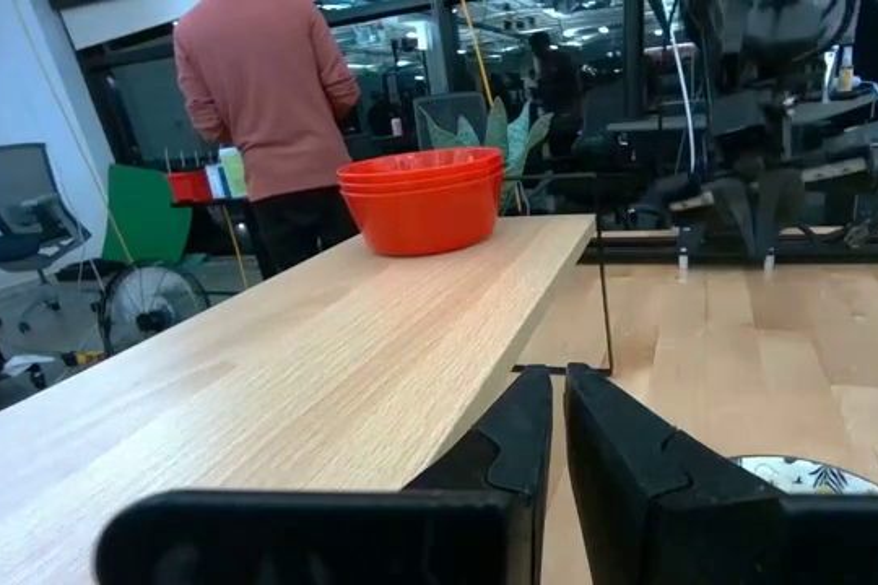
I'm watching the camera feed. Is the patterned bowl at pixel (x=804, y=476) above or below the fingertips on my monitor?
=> below
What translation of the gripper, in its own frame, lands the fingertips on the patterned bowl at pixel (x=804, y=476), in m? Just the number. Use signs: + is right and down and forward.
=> 0.142, 0.125, 0.127
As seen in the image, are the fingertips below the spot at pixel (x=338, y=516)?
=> no
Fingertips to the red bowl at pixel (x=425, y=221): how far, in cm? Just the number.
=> 26.3
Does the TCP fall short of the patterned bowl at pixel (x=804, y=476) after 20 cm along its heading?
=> no
